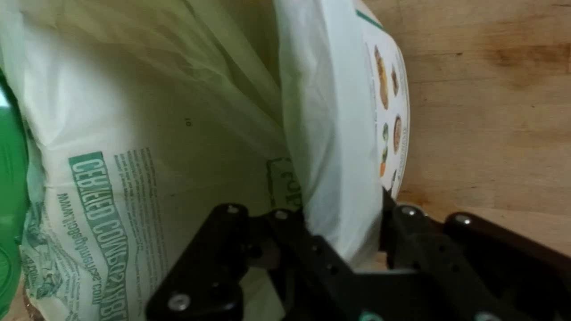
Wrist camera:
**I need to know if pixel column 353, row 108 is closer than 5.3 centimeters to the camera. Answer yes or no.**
No

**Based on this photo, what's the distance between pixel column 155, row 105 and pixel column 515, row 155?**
Approx. 0.293 meters

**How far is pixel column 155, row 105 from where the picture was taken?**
Approx. 0.191 meters

